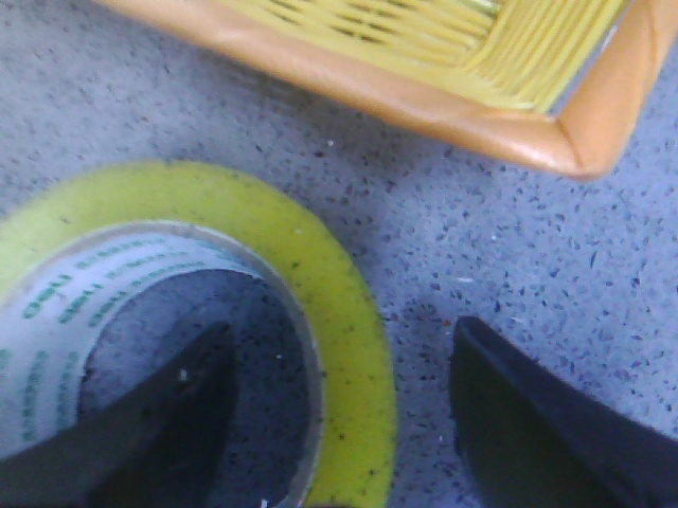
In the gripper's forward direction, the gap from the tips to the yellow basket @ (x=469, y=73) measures 6 cm.
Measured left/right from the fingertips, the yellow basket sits 4 cm to the right.
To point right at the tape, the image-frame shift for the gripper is up.
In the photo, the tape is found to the left of the gripper.
